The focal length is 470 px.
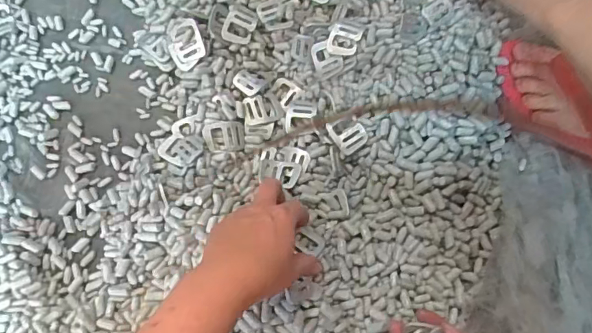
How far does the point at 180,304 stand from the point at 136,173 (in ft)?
0.794

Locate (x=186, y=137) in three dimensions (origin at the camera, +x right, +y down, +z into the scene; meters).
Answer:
(-0.120, -0.032, 0.521)

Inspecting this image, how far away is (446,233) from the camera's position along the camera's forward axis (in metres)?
0.474

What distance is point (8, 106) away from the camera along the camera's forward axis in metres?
0.548

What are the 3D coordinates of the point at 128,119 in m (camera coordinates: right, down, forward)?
(-0.194, -0.055, 0.550)

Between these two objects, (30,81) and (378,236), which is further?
(30,81)

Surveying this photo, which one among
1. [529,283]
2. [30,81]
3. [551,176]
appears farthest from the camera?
[30,81]

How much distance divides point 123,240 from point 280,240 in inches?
8.05

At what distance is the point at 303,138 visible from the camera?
53.2cm

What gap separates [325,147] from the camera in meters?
0.515

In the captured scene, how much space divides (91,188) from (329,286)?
0.913ft

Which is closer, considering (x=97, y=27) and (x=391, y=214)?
(x=391, y=214)

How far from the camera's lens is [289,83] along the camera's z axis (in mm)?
554

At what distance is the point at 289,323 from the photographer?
1.454ft

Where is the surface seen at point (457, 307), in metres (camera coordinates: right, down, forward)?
(0.161, 0.140, 0.472)

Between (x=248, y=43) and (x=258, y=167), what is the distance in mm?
148

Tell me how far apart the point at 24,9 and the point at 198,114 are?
26.1 centimetres

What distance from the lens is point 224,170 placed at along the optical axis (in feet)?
1.657

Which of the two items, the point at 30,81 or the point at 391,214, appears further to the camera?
the point at 30,81

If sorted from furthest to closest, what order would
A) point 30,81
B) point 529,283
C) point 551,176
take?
1. point 30,81
2. point 551,176
3. point 529,283

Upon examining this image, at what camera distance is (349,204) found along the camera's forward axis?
50.7 centimetres

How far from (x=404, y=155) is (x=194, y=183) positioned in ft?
0.723

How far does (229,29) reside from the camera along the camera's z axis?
21.45 inches
